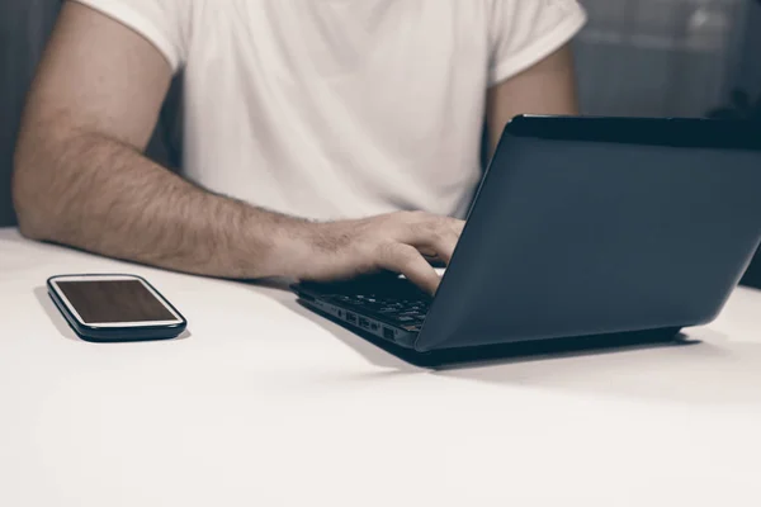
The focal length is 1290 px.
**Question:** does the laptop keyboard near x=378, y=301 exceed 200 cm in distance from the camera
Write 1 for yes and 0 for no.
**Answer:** 0

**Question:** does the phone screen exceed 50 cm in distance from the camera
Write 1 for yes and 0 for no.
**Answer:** 1

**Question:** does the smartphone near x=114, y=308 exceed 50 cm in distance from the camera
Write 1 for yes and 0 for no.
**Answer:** 1

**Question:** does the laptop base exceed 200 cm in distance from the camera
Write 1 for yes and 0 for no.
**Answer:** 0

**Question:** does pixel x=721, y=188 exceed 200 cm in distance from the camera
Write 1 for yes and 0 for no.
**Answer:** 0

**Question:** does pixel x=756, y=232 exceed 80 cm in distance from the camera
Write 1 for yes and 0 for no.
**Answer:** 1

